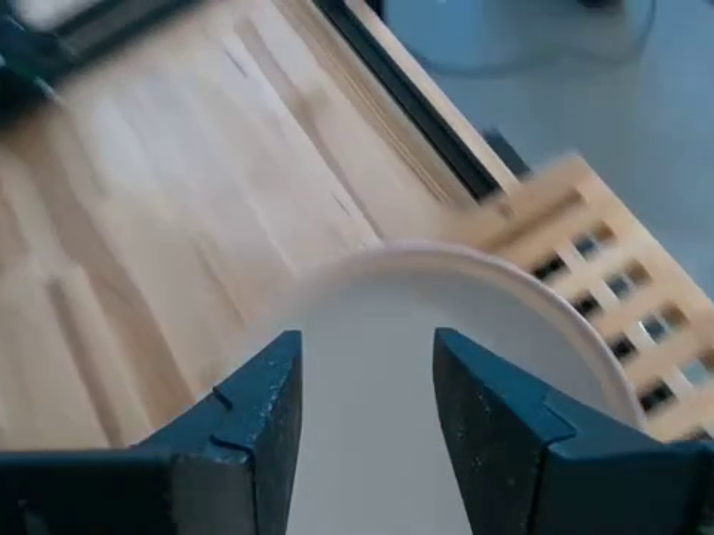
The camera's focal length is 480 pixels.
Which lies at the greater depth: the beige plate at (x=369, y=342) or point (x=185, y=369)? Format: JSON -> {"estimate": "point (x=185, y=369)"}
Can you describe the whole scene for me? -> Two dark gripper fingers reach in from the bottom of the view, with a pale round dish between them. Behind it is a light wooden surface with visible grain, and a wooden piece with a grid of square holes sits to the right. A blurry grey-blue area fills the upper right corner.
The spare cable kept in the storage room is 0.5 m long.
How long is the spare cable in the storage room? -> 0.5 m
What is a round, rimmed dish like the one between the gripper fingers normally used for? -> Holding or serving food
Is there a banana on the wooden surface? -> No, there's no banana in view.
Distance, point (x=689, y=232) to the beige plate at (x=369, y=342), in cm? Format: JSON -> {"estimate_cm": 139.6}
